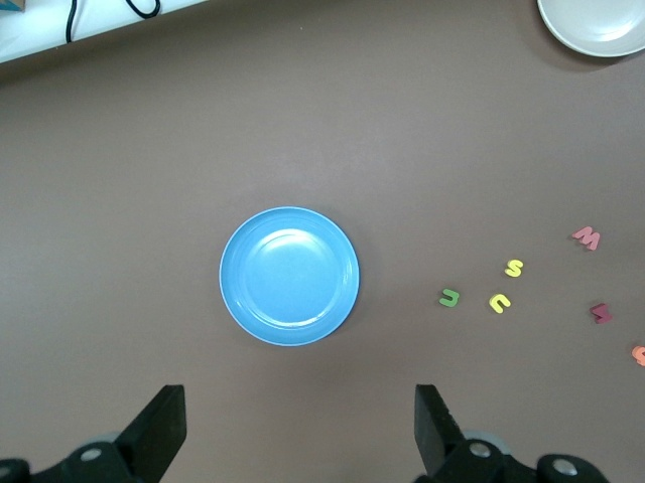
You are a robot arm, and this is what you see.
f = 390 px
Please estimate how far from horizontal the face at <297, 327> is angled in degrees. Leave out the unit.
24
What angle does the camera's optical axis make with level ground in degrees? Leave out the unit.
86
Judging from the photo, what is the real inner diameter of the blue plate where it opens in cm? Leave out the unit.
18.6
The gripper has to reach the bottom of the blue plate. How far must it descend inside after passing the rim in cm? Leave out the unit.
1.8
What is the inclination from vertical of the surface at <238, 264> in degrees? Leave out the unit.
67
